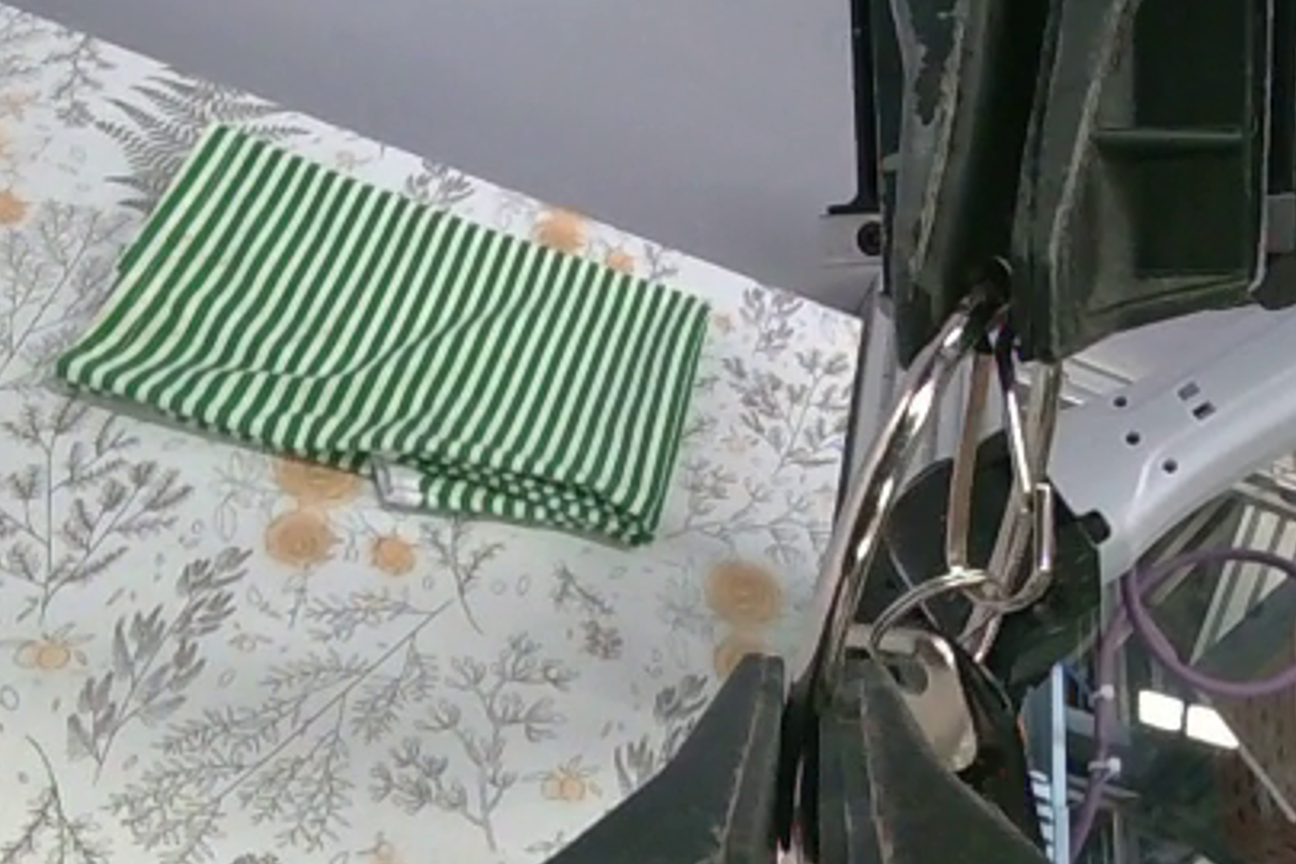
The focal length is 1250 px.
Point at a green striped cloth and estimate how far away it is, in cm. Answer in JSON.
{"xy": [302, 312], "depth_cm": 59.7}
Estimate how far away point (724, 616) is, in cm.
59.1
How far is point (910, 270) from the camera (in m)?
0.134
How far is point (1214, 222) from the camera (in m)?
0.187
